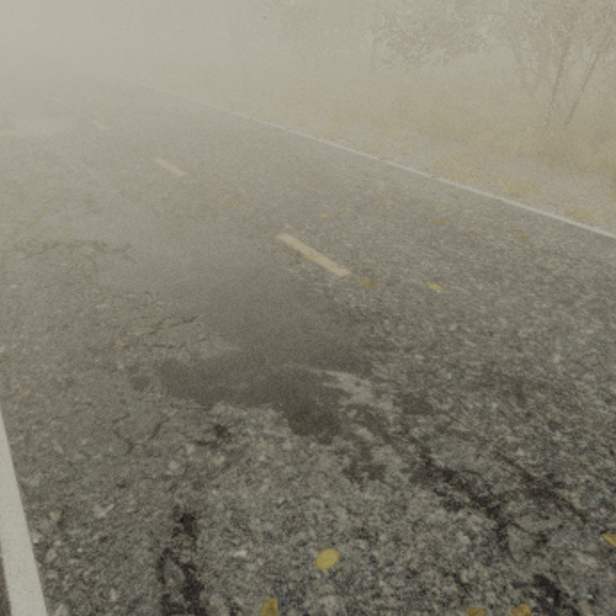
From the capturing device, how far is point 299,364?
4.84 metres

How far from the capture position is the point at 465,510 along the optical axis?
339 cm

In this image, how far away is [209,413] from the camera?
172 inches

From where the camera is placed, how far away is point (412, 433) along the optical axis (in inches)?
158

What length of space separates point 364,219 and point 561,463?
4.82m

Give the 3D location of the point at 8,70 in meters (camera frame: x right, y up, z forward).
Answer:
(-13.58, 10.75, 26.59)

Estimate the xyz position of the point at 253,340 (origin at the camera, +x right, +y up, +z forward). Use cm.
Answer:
(-49, -31, 521)

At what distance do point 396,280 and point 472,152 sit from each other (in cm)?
621

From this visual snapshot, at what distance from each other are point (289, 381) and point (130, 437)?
4.21 ft

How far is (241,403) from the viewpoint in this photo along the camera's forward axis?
4443 mm

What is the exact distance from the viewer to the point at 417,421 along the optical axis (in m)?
4.12

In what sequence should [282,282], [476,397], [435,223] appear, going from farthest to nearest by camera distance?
[435,223]
[282,282]
[476,397]

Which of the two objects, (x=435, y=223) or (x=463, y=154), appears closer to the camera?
(x=435, y=223)

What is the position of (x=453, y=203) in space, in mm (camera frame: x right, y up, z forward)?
(2166, 1536, 8485)

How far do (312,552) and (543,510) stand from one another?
4.63 ft

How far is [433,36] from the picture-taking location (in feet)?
53.2

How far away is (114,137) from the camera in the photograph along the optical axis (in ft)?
42.7

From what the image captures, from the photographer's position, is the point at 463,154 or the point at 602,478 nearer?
the point at 602,478

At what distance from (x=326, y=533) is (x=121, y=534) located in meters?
1.25

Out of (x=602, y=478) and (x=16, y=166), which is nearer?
(x=602, y=478)

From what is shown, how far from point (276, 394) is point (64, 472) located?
1.61 meters

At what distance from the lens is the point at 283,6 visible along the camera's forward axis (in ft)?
72.1

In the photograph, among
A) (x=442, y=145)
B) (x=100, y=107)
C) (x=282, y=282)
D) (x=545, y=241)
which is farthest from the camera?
(x=100, y=107)
